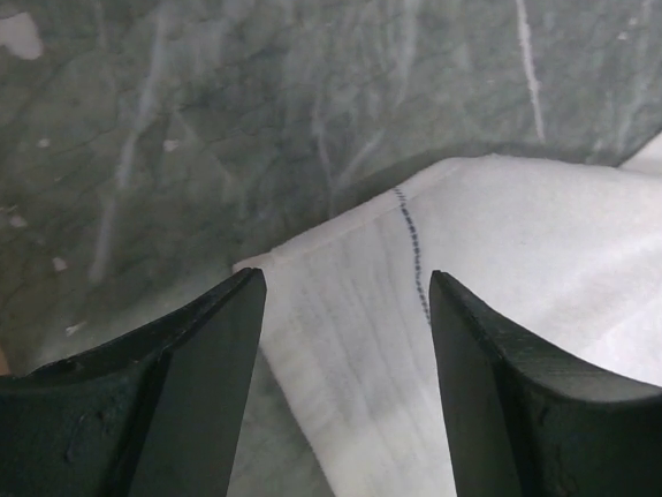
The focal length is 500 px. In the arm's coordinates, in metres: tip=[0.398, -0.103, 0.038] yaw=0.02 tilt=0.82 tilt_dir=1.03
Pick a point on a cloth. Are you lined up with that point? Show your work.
Cloth: pixel (648, 260)
Spot straight below the gripper: (297, 251)
Offset right in the picture ≈ 0.225 m
Offset up in the picture ≈ -0.035 m
Picture right, in the arm's axes = (cos(yaw), sin(yaw)) = (cos(0.02), sin(0.02)) = (1.000, 0.020)
Picture up, in the arm's axes = (-sin(yaw), cos(yaw)) = (-0.020, 1.000)
Move = offset right × picture right + offset up × picture up = 0.225 × (1.000, 0.020) + (-0.035) × (-0.020, 1.000) = (0.226, -0.031) m
New position = tip + move = (0.398, -0.103) + (0.226, -0.031) = (0.624, -0.134) m
Distance to move = √(0.226² + (-0.031)²) = 0.228 m
Lined up (within 0.02 m)? 0.228 ≥ 0.02, so no
